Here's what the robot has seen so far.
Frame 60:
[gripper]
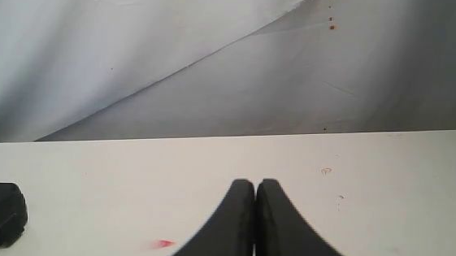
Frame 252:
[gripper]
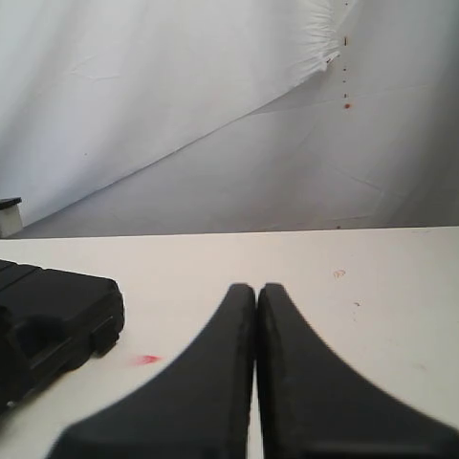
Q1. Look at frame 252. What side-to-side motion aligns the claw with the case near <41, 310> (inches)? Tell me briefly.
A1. Should be 7.5 inches to the left.

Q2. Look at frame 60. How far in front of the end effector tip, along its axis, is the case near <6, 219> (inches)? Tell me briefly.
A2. 10.4 inches ahead.

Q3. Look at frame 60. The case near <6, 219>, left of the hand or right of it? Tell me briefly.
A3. From what I can see, left.

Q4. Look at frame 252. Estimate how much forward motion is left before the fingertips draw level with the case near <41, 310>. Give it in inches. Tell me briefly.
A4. Around 11.0 inches forward.

